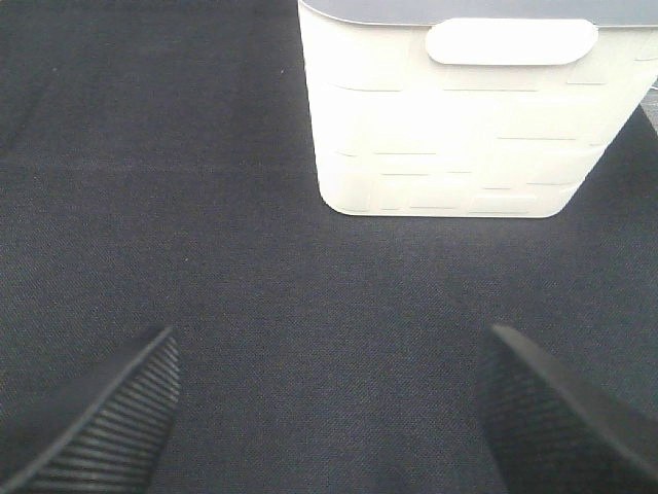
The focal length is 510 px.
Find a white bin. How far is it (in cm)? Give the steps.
Location: (453, 134)
Endpoints: (309, 109), (634, 109)
Size in the image = 634 − 309 = 325 px
Real size ≈ 20.1 cm
Depth = focal length × real size / size in the image = 510 × 20.1 / 325 = 31.5 cm
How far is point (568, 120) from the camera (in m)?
0.325
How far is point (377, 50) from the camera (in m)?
0.285
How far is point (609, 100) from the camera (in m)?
0.310
